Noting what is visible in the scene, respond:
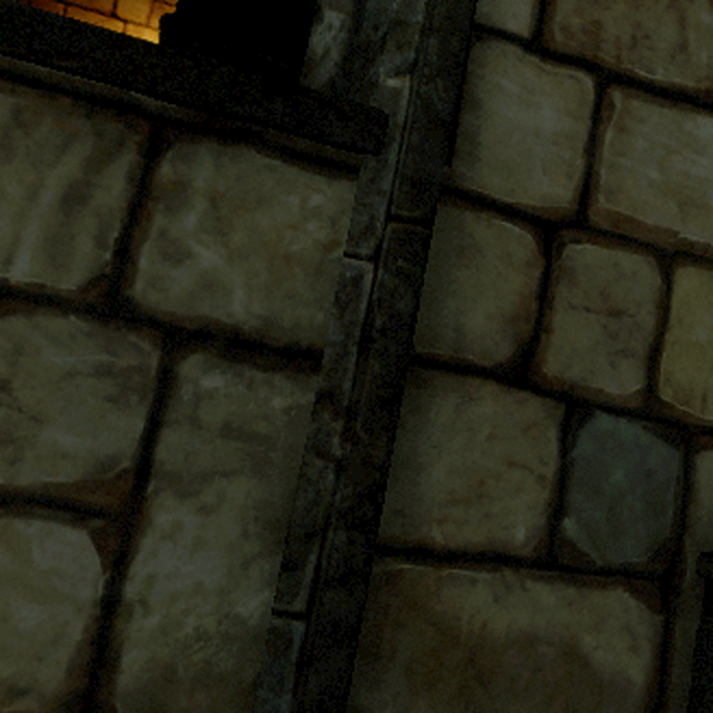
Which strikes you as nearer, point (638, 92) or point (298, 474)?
point (298, 474)

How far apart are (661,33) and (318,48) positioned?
0.80 metres

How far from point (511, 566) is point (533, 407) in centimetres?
31

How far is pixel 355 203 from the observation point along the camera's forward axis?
1303 millimetres

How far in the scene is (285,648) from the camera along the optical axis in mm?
1325

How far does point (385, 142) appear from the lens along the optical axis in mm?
1310

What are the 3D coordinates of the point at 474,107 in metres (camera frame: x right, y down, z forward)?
(0.24, -0.51, 1.36)

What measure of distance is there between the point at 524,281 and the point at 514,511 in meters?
0.46

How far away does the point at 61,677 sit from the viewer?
1.24 metres

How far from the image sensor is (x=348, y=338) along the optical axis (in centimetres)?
132

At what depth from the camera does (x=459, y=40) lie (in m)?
1.28

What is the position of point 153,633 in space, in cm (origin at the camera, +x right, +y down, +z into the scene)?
(-34, 45, 127)

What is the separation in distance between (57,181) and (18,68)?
0.20 metres

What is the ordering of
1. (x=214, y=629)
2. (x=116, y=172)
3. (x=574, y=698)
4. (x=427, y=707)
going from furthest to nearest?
1. (x=574, y=698)
2. (x=427, y=707)
3. (x=214, y=629)
4. (x=116, y=172)

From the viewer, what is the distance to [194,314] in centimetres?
124

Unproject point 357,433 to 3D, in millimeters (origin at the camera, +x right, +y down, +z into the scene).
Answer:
(4, 129, 1294)

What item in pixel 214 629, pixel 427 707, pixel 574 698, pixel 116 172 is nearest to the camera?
pixel 116 172

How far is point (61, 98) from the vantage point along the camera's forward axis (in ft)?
3.81

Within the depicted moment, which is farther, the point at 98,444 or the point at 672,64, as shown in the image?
the point at 672,64

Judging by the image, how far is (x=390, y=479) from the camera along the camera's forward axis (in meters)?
1.37

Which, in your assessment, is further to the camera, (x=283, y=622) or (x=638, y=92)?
(x=638, y=92)

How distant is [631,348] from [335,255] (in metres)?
0.68

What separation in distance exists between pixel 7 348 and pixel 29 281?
0.12m
